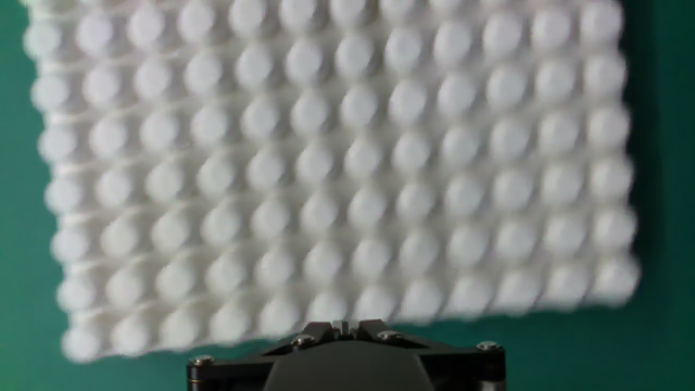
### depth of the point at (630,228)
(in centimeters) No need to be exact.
approximately 32 centimeters

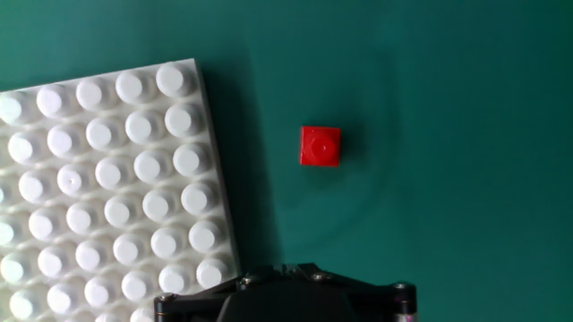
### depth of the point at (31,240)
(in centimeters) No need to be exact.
approximately 34 centimeters

